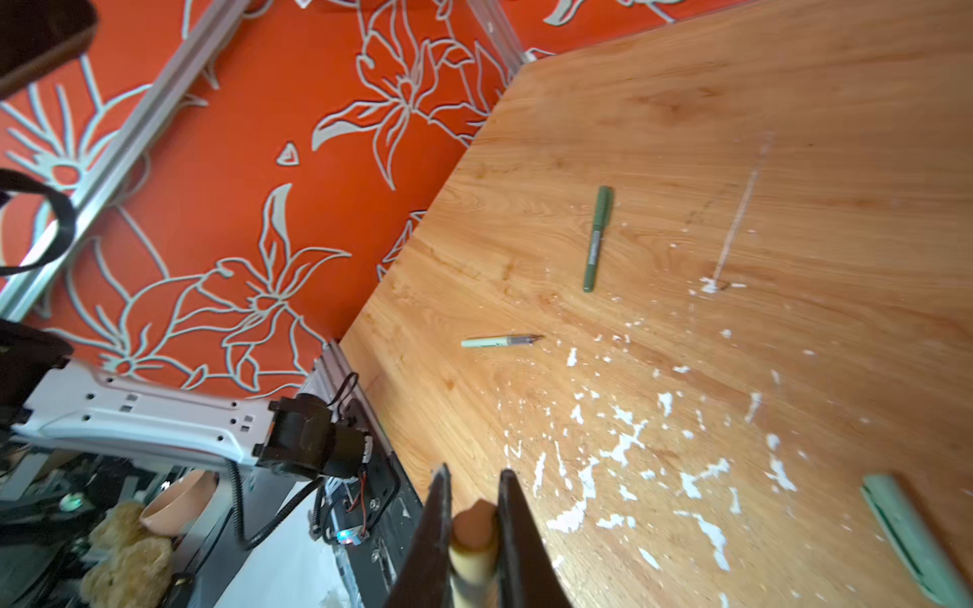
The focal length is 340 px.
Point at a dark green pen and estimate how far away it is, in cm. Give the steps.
Location: (603, 207)
Edge pixels: (588, 292), (606, 186)
Size in the image = sqrt((606 - 588)^2 + (292 - 186)^2) = 108 px
Physical size: about 13.5 cm
Depth = focal length * physical size / size in the image = 340 * 13.5 / 108 = 42.5 cm
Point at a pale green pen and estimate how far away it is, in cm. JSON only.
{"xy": [504, 340], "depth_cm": 42.2}
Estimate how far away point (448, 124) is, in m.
0.767
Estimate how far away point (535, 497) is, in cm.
32.2
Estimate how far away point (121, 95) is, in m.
0.483
